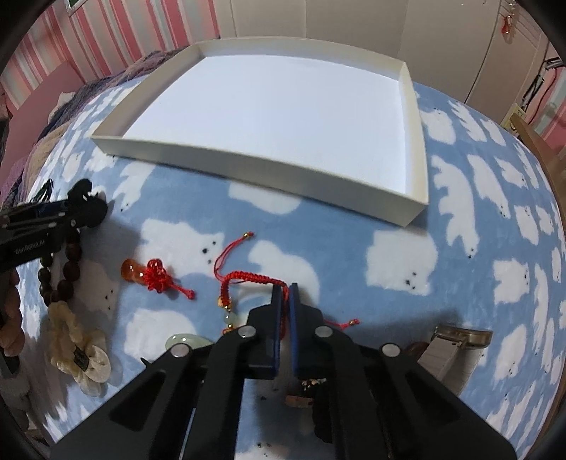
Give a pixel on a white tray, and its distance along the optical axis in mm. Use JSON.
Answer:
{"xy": [276, 177], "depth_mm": 141}

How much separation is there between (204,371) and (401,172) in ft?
0.624

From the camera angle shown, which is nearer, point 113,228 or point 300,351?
point 300,351

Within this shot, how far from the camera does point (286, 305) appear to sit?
0.391 ft

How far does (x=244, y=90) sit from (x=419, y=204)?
22.1 centimetres

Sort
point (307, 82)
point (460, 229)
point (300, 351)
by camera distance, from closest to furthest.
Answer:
point (300, 351) < point (460, 229) < point (307, 82)

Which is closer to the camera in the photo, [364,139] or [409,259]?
[409,259]

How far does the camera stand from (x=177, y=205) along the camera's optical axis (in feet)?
0.517

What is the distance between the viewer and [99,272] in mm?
138

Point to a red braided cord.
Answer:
(253, 278)

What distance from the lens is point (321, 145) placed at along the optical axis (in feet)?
0.567

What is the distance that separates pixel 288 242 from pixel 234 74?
0.247m

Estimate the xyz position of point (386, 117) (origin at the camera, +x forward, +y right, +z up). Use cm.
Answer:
(18.8, 10.8, 12.1)

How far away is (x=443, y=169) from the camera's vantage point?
16.3 centimetres

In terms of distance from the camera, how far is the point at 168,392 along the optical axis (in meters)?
0.046

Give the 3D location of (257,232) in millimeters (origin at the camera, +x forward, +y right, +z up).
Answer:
(146, -17, 0)

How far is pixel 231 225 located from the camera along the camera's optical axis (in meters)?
0.149

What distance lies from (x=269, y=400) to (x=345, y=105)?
0.861ft

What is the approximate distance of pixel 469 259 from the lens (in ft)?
0.425
